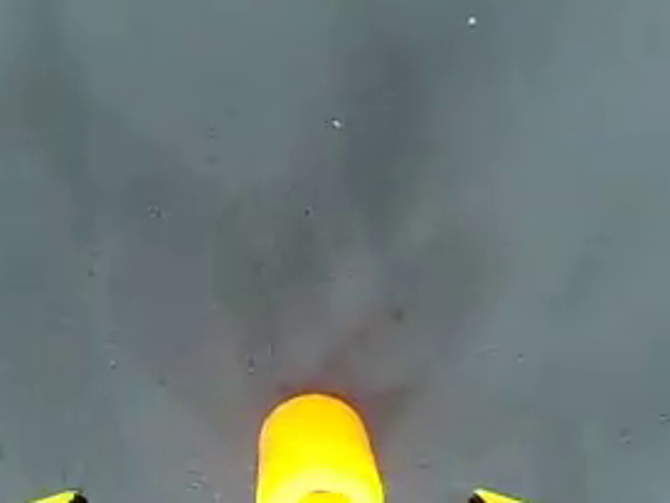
Which one is deeper in the image, the orange cylinder at (x=321, y=479) or point (x=18, y=368)?
point (x=18, y=368)

Let me check the distance from the orange cylinder at (x=321, y=479) to point (x=405, y=23).
13 centimeters

In this picture, how far from the camera is point (x=230, y=274)?
15 centimeters

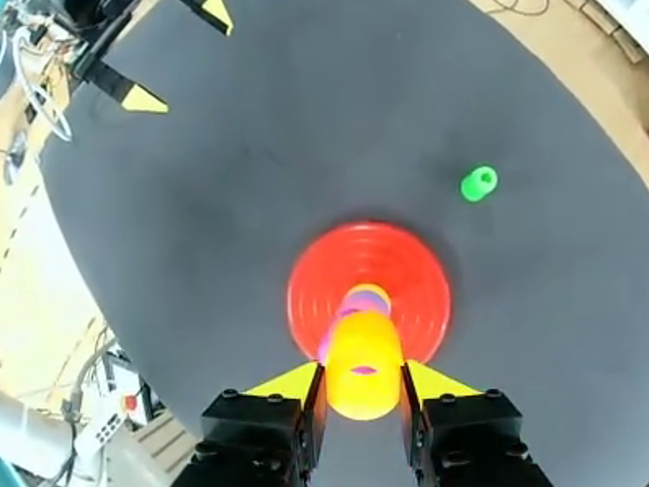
Which one is deeper in the image, point (x=218, y=18) or point (x=608, y=322)?
point (x=608, y=322)

Let me check the distance from point (x=218, y=18) to point (x=241, y=85).
16 centimeters

In this picture, how far from the camera is point (x=200, y=324)?
40 centimeters

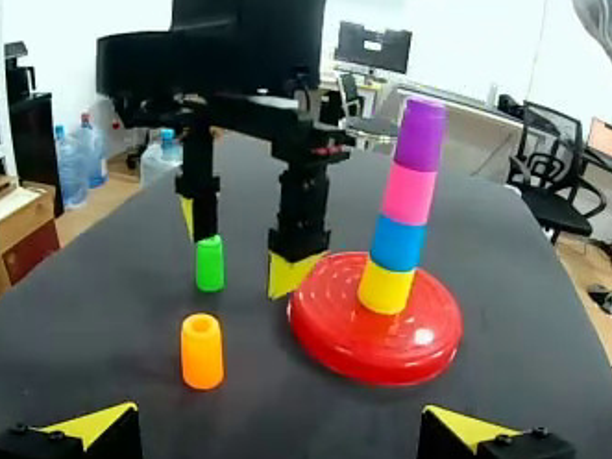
Which one is deeper in the image, the green cylinder at (x=209, y=263) or the orange cylinder at (x=200, y=350)?
the green cylinder

Let me check the distance from point (x=178, y=10) to the orange cylinder at (x=200, y=350).
23 centimeters

In this picture, how far from the camera is point (x=553, y=154)?
209 centimeters

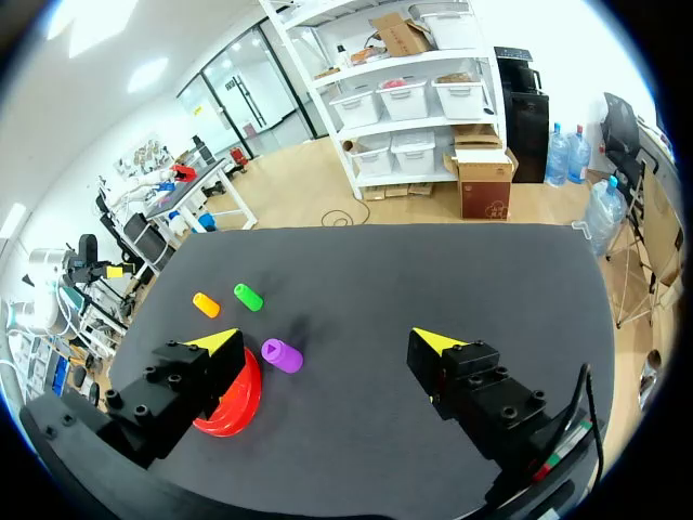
Which one is deeper in the image, the purple cylinder at (x=280, y=354) or point (x=192, y=182)?
point (x=192, y=182)

Let me check the distance from point (x=166, y=200) to the purple cylinder at (x=280, y=354).
225 centimeters

In this picture, how far from the camera is point (x=321, y=365)?
28 centimeters

